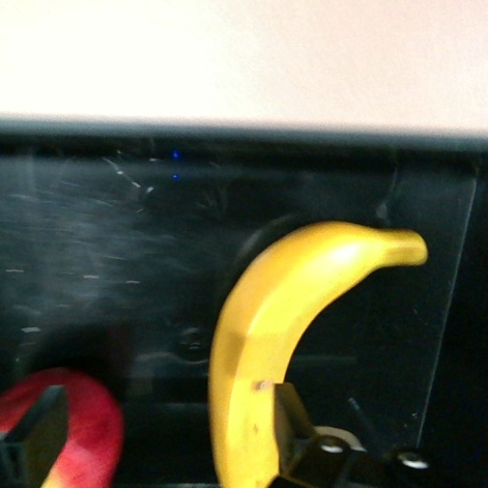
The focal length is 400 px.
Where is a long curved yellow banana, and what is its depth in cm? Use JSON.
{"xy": [314, 264], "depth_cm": 19.4}
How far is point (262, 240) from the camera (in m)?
0.218
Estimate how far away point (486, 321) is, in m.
0.213
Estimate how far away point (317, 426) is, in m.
0.252
